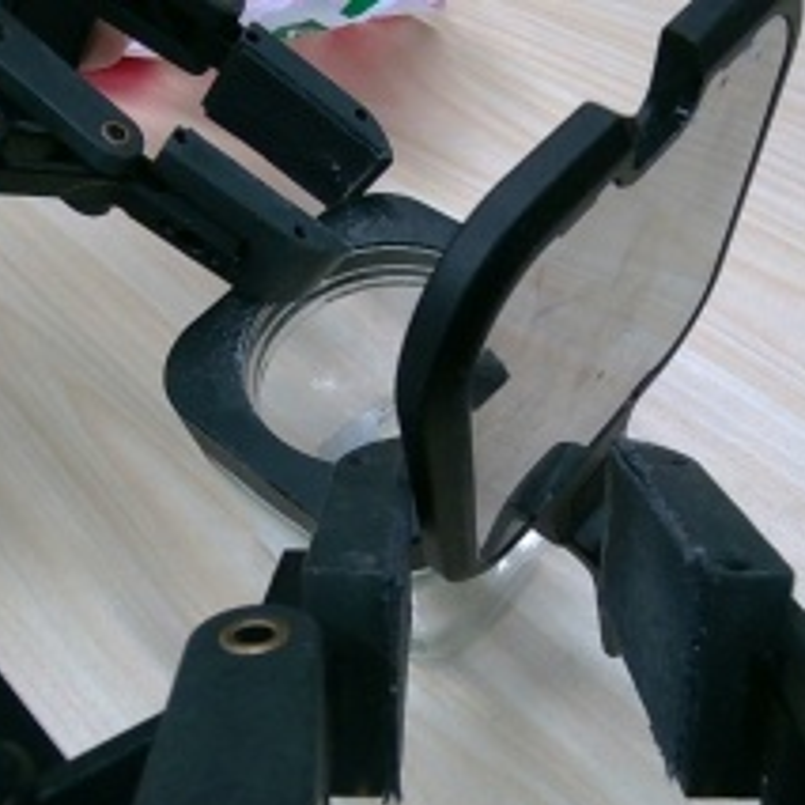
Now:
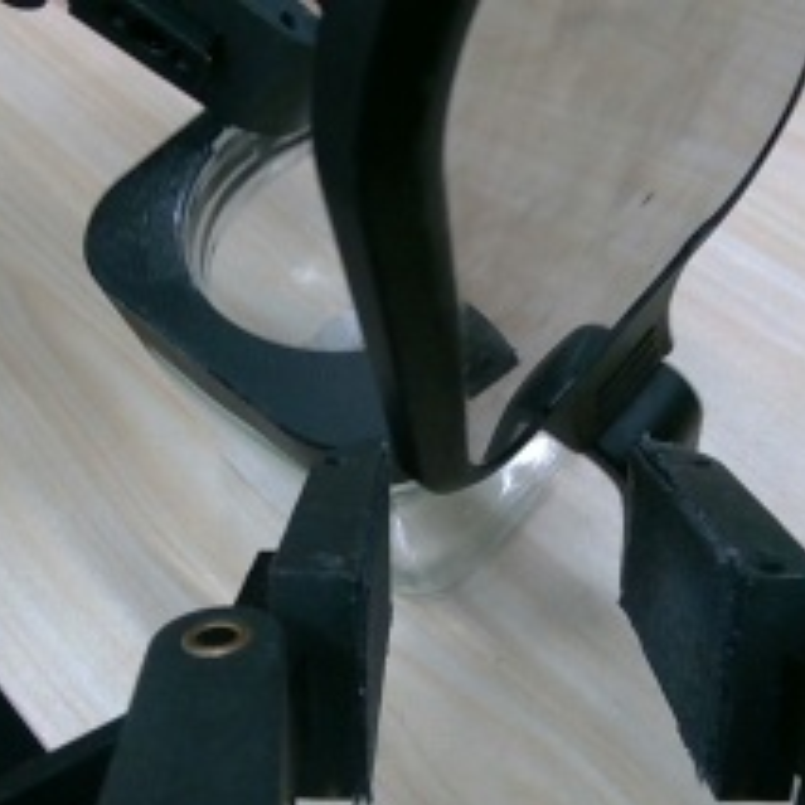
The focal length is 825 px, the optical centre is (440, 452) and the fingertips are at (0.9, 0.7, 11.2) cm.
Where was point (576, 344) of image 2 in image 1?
[559, 456]
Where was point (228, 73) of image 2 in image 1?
[250, 267]
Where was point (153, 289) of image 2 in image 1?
[222, 416]
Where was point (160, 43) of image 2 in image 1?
[200, 245]
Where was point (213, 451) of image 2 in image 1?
[246, 533]
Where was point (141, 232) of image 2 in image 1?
[211, 369]
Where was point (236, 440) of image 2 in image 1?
[268, 524]
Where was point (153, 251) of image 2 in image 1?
[221, 385]
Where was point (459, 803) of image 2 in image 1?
out of view
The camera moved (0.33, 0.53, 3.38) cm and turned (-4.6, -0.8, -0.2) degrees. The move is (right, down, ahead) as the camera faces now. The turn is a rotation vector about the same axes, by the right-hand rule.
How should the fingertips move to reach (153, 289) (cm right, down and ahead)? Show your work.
Match in image 1: (222, 416)
Lens distortion: small
Without the rotation = (222, 416) rotated by (4.6, 0.8, 0.2) degrees = (233, 349)
Disparity in x = 233 - 153 = 80 px
Pixels from centre = 233 - 440 = -207 px
Depth = (focal length * move right - pixels from centre * move ahead) / disparity = (825 * 0.33 - (-207) * 3.38) / 80 = (272.25 - (-699.66)) / 80 = 971.91 / 80 = 12.1 cm
Right of the camera = (x - centre x) * depth / focal length = (153 - 440) * 12.1 / 825 = -4.2 cm
Down from the camera = (y - centre y) * depth / focal length = (289 - 452) * 12.1 / 825 = -2.4 cm
Offset = (right, down, depth) - fingertips = (-4.2, -2.4, 12.1) - (0.9, 0.7, 11.2) = (-5.1, -3.1, 0.9) cm
Between the fingers? no
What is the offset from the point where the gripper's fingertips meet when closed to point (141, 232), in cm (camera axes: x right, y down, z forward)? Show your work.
Match in image 1: (211, 369)
Lens distortion: small
Without the rotation = (211, 369) rotated by (4.6, 0.8, 0.2) degrees = (221, 301)
Disparity in x = 221 - 141 = 80 px
Pixels from centre = 221 - 440 = -219 px
Depth = (focal length * move right - pixels from centre * move ahead) / disparity = (825 * 0.33 - (-219) * 3.38) / 80 = (272.25 - (-740.22)) / 80 = 1012.47 / 80 = 12.7 cm
Right of the camera = (x - centre x) * depth / focal length = (141 - 440) * 12.7 / 825 = -4.6 cm
Down from the camera = (y - centre y) * depth / focal length = (232 - 452) * 12.7 / 825 = -3.4 cm
Offset = (right, down, depth) - fingertips = (-4.6, -3.4, 12.7) - (0.9, 0.7, 11.2) = (-5.5, -4.1, 1.5) cm
Between the fingers? no
